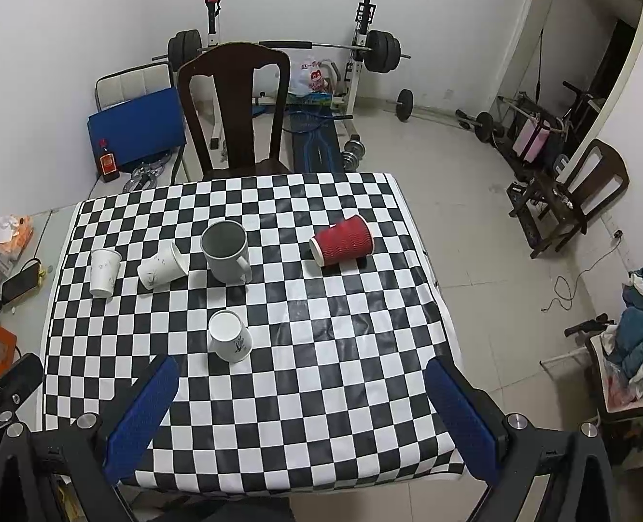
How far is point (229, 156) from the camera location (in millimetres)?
1130

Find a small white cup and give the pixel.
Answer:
[231,336]

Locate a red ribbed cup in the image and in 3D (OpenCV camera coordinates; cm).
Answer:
(342, 240), at (3.9, -3.8, 55.7)

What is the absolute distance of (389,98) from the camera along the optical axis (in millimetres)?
2306

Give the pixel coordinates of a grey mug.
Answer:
[226, 251]

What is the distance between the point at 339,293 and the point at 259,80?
2.004 meters

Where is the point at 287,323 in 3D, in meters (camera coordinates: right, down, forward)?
(-0.060, 0.113, 0.525)

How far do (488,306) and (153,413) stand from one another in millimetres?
1655

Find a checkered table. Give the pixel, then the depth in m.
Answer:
(303, 403), 0.452 m

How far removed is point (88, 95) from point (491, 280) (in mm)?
2262

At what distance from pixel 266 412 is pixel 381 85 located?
2544 millimetres

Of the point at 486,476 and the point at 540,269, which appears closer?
the point at 486,476

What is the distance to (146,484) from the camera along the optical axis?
0.329 m

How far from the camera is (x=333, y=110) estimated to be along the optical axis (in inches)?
79.40

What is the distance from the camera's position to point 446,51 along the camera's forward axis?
1.890 meters

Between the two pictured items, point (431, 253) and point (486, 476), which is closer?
point (486, 476)

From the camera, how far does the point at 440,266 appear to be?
1.512 metres

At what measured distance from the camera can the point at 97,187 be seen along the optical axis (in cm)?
103.0

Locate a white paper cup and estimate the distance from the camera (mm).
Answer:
[103,271], 470 mm

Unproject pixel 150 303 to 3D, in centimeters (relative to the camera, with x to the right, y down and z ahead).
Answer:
(-33.1, 8.1, 50.8)

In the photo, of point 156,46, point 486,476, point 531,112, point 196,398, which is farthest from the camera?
point 531,112

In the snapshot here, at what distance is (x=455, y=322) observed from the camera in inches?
52.88
